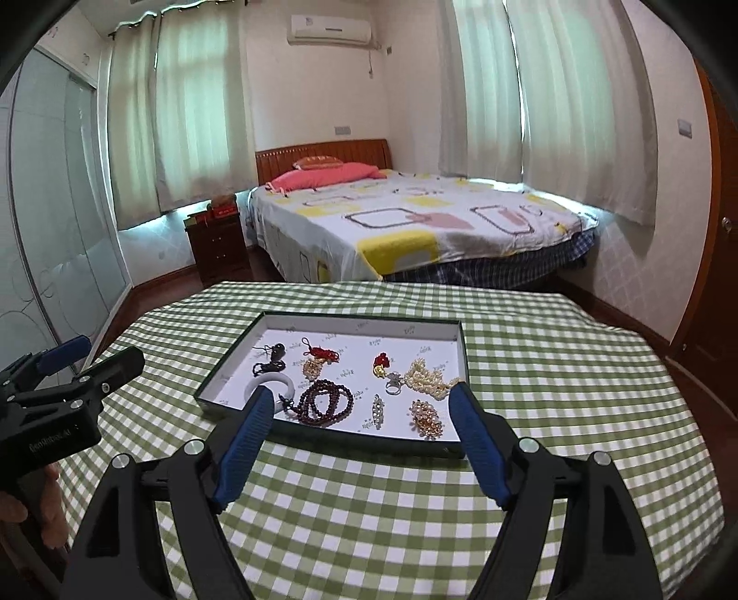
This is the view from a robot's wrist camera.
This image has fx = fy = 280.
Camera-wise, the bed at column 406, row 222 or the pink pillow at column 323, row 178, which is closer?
The bed.

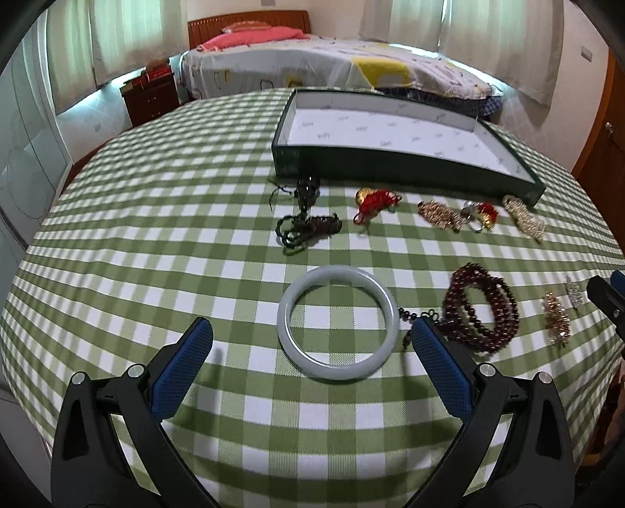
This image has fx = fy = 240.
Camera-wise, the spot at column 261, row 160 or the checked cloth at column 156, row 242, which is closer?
The checked cloth at column 156, row 242.

